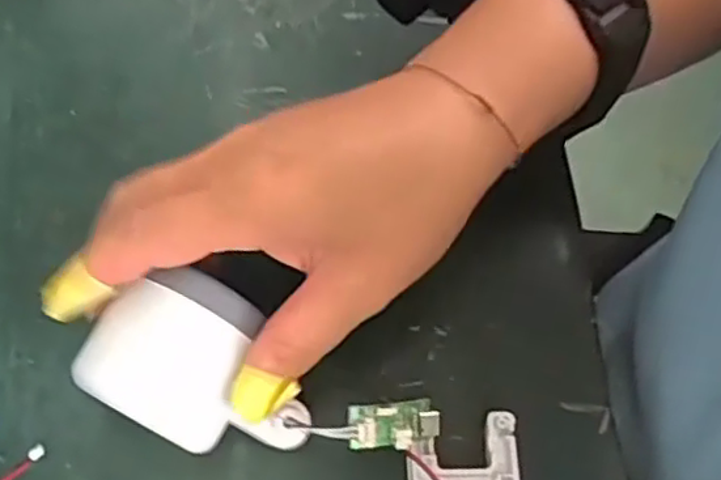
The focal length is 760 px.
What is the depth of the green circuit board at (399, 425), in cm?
26.7
